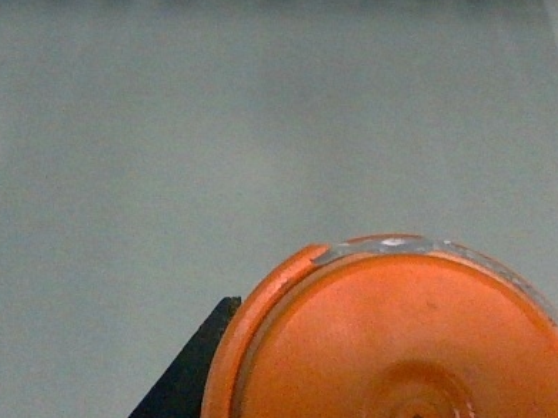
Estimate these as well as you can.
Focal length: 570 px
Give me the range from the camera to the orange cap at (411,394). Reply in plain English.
The camera is 2.5 inches from the orange cap at (411,394).
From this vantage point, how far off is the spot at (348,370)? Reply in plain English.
The spot at (348,370) sits about 2.5 inches away.
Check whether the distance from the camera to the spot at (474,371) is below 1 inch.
Nope.
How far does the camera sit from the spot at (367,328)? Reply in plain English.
I'd estimate 2.5 inches.
